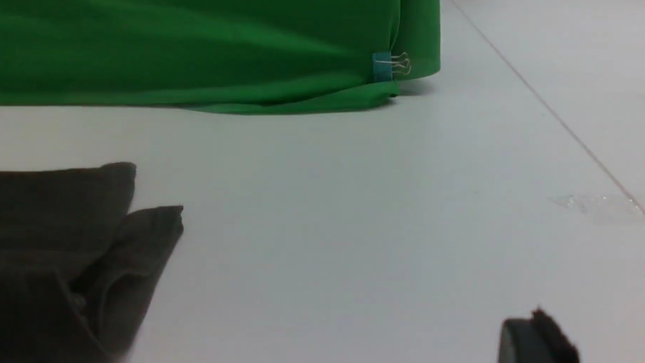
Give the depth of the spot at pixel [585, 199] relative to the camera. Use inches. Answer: 18.5 in
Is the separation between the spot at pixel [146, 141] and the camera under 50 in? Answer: yep
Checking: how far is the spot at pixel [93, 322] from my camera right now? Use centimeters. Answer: 33.4 cm
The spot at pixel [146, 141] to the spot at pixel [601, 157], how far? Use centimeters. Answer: 38.8 cm
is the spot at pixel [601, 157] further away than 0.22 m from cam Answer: yep
